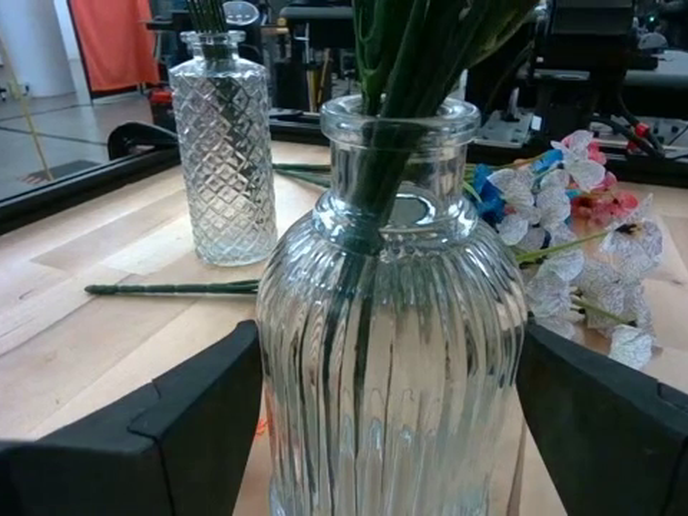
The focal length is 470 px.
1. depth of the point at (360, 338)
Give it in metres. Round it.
0.09 metres.
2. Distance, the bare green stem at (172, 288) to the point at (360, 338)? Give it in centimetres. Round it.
20 centimetres.
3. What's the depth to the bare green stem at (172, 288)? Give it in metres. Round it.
0.26 metres.
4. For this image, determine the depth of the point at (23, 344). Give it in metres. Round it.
0.22 metres.
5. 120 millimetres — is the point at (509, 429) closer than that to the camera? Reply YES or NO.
NO.
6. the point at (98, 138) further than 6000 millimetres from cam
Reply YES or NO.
NO.
